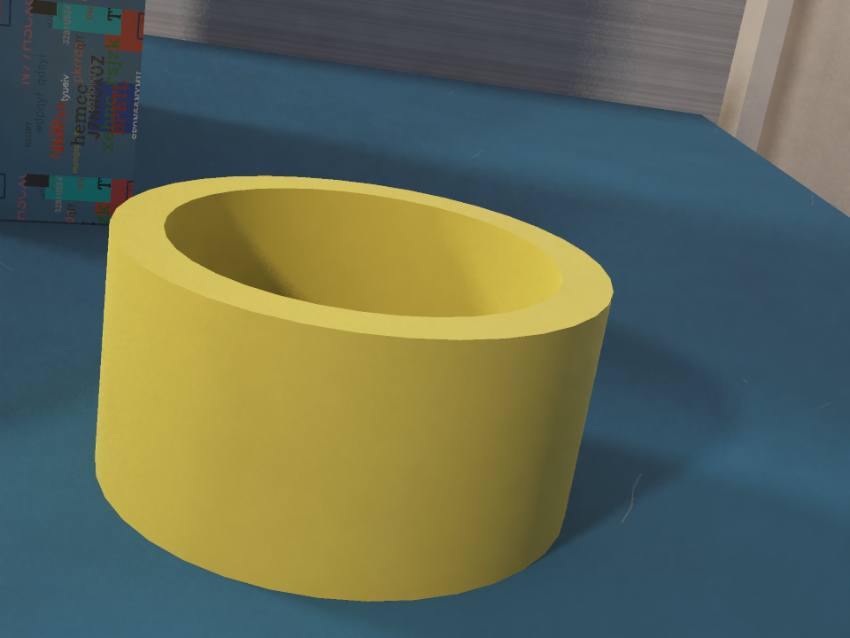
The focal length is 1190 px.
Between point (x=467, y=194) and point (x=429, y=307), the one closer to the camera is point (x=429, y=307).
The distance between the camera and point (x=599, y=267) comes out to 0.237 m.
Point (x=60, y=637) lies at roughly 0.180 m from the camera.
Point (x=109, y=573) has a depth from the camera of 0.197 m.
The Euclidean distance from point (x=242, y=262) to point (x=60, y=637) measures 0.100 m.
The actual distance between point (x=429, y=307) and point (x=109, y=573) is close to 0.100 m.
Between point (x=382, y=477) and point (x=242, y=262), the one more in the foreground is point (x=382, y=477).
